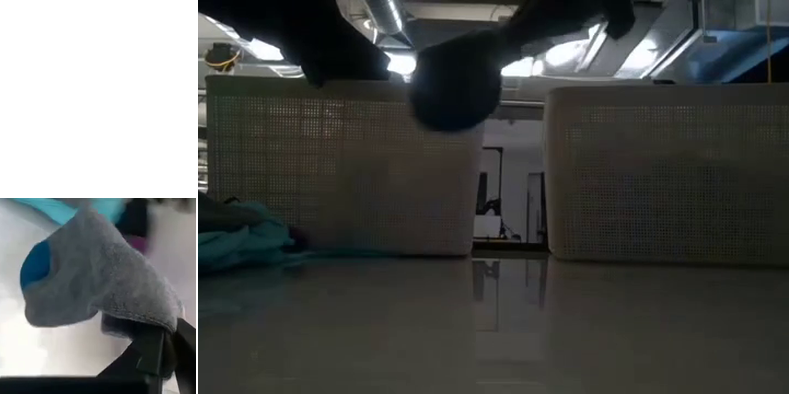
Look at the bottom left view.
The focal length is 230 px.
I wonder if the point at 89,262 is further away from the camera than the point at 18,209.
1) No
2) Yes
1

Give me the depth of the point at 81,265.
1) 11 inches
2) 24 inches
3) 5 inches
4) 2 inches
3

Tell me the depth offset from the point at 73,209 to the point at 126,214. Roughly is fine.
2 inches

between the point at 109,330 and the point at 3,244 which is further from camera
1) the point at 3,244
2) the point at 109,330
1

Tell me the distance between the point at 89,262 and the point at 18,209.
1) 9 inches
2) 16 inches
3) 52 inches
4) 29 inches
1

